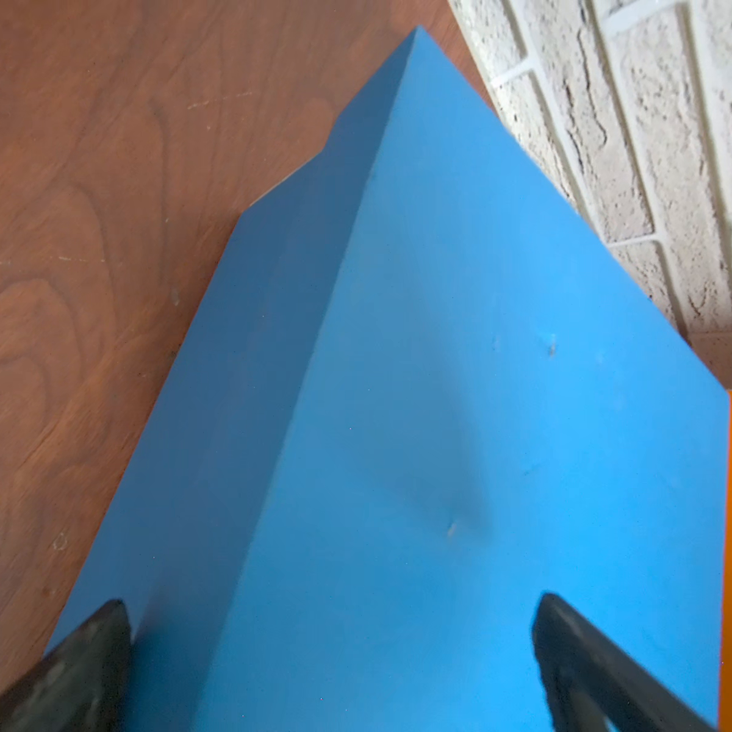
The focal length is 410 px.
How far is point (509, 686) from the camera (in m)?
0.115
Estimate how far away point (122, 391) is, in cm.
19.3
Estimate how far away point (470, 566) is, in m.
0.112
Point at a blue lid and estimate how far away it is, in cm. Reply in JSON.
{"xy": [457, 413], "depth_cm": 11.2}
